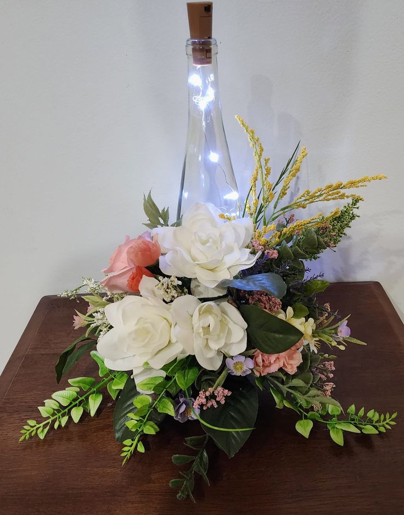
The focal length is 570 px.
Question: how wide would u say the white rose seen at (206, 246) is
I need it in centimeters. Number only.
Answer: 7.2

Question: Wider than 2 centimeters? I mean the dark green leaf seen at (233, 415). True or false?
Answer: True

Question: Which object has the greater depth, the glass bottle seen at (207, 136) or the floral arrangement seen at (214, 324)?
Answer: glass bottle

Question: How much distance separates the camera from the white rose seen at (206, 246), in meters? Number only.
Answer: 0.462

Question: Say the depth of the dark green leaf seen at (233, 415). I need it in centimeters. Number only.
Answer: 48.6

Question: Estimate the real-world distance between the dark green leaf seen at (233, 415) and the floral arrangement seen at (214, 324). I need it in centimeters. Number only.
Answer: 9.0

